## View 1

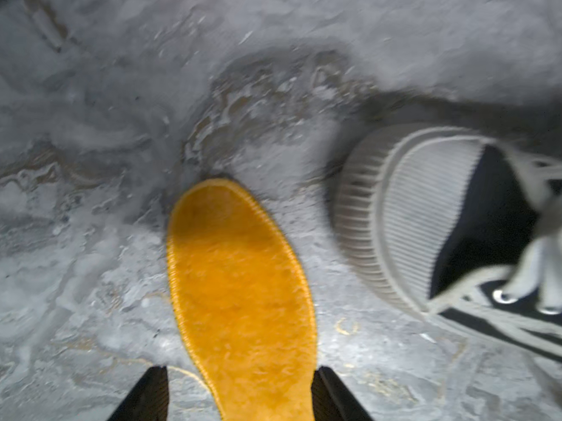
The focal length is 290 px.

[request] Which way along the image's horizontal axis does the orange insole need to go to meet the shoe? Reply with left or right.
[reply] Right
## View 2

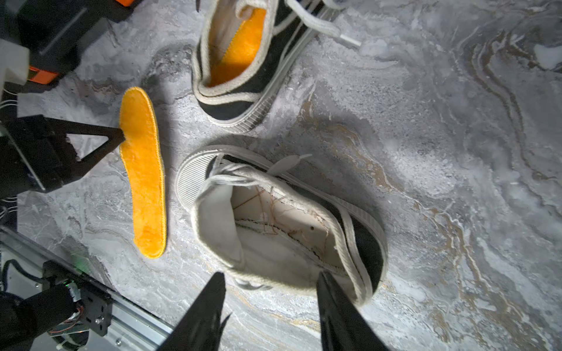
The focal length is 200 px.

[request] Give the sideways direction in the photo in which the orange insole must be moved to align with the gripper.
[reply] Right
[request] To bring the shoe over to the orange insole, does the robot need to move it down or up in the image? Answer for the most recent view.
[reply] Up
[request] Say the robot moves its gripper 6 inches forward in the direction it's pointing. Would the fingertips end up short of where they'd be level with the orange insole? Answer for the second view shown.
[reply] Yes
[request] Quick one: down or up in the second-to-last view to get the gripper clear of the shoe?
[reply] Down
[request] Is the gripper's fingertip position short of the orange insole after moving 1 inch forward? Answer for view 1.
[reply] Yes
